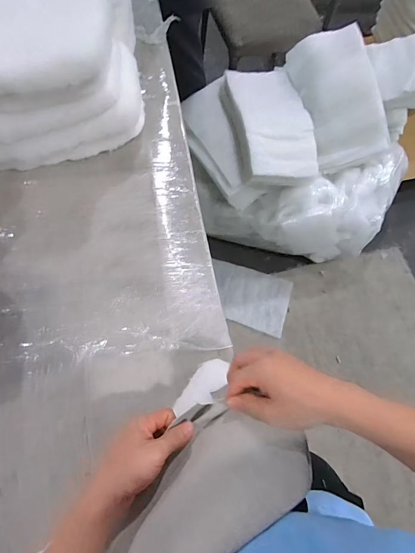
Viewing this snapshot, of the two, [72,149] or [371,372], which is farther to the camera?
[371,372]

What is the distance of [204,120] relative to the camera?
1283 mm

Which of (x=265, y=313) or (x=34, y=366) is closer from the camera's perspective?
(x=34, y=366)

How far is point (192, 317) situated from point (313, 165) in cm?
79.3

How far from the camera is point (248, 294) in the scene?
145.2 centimetres

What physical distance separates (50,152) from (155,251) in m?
0.299

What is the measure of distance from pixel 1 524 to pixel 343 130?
1456 millimetres

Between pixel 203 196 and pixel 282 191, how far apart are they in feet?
1.027

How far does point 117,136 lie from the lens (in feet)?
2.338

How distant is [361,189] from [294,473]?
3.757 ft

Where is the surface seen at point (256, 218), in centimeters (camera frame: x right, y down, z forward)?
(19.1, -22.6, 131.9)

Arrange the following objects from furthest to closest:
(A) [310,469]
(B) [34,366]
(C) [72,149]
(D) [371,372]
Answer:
1. (D) [371,372]
2. (C) [72,149]
3. (B) [34,366]
4. (A) [310,469]

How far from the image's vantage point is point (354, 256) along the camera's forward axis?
148.6 cm

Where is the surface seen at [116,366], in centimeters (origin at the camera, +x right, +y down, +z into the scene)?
(-16.4, 16.3, 60.4)

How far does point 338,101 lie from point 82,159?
0.987 meters

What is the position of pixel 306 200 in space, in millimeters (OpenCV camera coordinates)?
(369, -283, 1247)

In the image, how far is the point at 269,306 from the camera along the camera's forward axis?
1435 millimetres

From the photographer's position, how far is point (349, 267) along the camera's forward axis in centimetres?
151.6

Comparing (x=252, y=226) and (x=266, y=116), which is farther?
(x=252, y=226)

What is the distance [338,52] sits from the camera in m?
1.194

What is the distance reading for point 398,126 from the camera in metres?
1.254

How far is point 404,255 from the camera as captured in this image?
1.549m

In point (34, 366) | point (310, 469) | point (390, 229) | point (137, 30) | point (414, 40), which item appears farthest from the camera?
point (390, 229)
